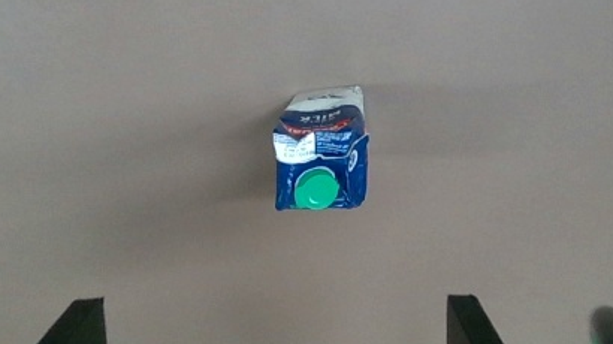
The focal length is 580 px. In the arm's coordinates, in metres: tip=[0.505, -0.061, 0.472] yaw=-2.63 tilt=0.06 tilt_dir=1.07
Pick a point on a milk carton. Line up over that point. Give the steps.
Milk carton: pixel (322, 150)
Spot straight below the gripper: (323, 85)
Gap right in the image ≈ 0.004 m
Gap up in the image ≈ -0.023 m
Image right, in the arm's axes = (cos(yaw), sin(yaw)) = (cos(-2.63), sin(-2.63)) = (-0.872, -0.490)
Image up, in the arm's axes = (-sin(yaw), cos(yaw)) = (0.490, -0.872)
Move = gap right × image right + gap up × image up = 0.004 × (-0.872, -0.490) + (-0.023) × (0.490, -0.872) = (-0.015, 0.018) m
Target = tip + move = (0.505, -0.061) + (-0.015, 0.018) = (0.490, -0.043) m
Length of the move = √((-0.015)² + 0.018²) = 0.023 m
Lined up before moving (within 0.02 m)? 0.023 ≥ 0.02, so no
